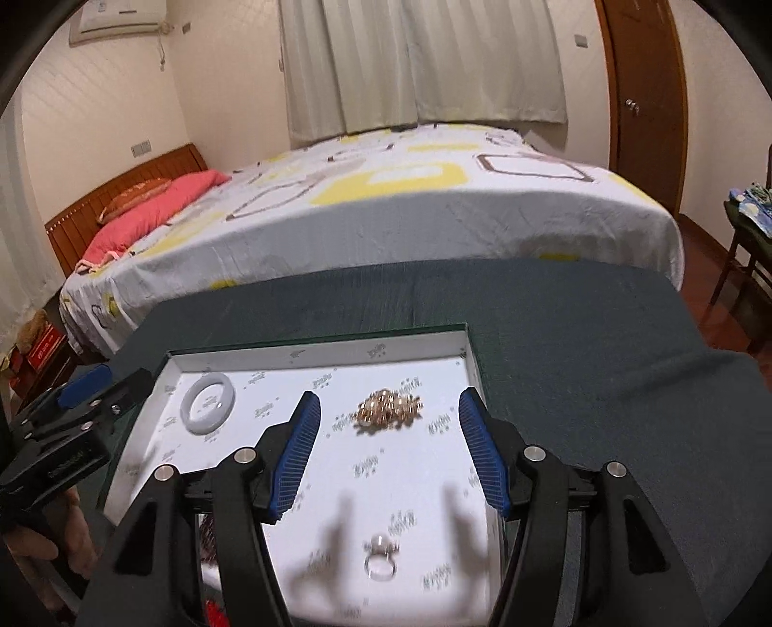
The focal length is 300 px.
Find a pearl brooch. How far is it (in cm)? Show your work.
Location: (388, 408)
Edges: (353, 414), (421, 402)
Span in the image = √((421 - 353)² + (414 - 402)²) = 69 px
Physical span ≈ 5.2 cm
Depth = focal length × physical span / span in the image = 300 × 5.2 / 69 = 22.6 cm
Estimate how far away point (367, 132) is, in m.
1.43
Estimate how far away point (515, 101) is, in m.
1.18
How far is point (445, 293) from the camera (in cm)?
34.0
